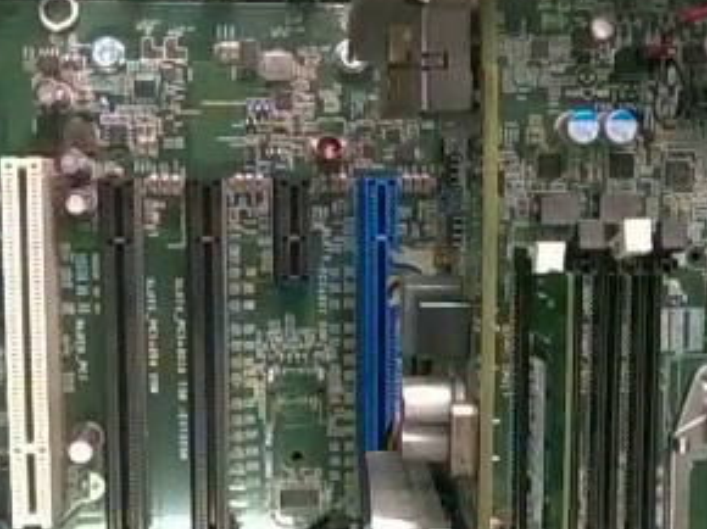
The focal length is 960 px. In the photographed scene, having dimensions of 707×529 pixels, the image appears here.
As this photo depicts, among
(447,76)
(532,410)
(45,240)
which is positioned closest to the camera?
(447,76)

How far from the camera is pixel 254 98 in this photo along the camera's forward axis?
233mm

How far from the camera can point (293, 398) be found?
0.238m

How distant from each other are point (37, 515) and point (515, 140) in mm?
145

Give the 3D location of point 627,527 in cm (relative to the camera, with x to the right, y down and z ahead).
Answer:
(7.1, 6.8, 24.8)

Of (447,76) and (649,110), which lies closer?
(447,76)

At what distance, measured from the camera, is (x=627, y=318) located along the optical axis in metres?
0.243

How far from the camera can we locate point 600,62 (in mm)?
239

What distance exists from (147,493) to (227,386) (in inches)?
1.31

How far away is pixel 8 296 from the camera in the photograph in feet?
0.716

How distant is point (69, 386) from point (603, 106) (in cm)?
14.9

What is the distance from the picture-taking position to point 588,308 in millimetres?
241

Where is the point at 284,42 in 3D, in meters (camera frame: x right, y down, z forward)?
(-0.017, -0.054, 0.233)

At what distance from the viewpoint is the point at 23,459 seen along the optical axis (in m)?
0.220

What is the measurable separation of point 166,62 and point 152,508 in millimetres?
109

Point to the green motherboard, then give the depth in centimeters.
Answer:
(293, 405), 23.9 centimeters

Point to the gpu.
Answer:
[488, 303]

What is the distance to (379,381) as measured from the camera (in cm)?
23.3

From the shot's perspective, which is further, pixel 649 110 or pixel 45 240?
pixel 649 110
